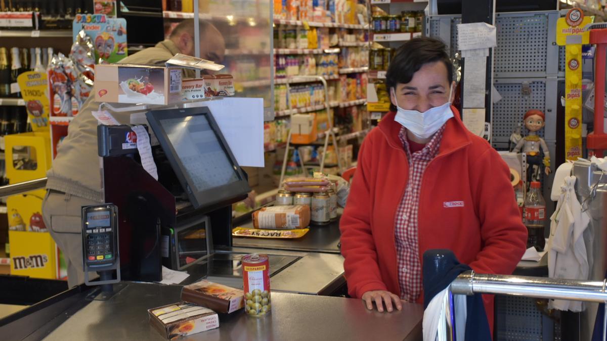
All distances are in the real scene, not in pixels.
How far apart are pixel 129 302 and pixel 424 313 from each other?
1.03 m

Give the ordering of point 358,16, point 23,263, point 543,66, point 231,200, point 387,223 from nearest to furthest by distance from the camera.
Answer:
1. point 387,223
2. point 231,200
3. point 543,66
4. point 23,263
5. point 358,16

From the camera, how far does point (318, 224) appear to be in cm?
347

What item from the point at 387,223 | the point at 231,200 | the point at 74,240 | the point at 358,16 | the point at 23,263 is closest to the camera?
the point at 387,223

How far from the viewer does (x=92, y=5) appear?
5.66 meters

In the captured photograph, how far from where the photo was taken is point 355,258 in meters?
2.28

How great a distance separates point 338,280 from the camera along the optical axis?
101 inches

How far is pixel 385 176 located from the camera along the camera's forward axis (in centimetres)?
230

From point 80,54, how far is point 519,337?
3.41 m

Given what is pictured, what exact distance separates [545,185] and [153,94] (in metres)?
2.67

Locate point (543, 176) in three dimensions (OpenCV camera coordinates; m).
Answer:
(1.46, 0.04, 4.20)

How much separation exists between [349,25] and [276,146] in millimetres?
2998

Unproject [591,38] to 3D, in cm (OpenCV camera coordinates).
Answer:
(149, -68, 358)

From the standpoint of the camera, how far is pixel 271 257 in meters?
2.83

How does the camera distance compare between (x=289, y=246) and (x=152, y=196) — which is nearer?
(x=152, y=196)

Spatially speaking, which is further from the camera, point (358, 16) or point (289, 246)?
point (358, 16)

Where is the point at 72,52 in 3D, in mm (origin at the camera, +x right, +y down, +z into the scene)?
(-1602, -821, 4797)

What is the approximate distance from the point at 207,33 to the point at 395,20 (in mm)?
3132

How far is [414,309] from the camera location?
2037 mm

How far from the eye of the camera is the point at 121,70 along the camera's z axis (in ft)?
8.00

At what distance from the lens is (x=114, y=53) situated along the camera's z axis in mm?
4871

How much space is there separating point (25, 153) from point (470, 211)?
168 inches

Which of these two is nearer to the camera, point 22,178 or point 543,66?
point 543,66
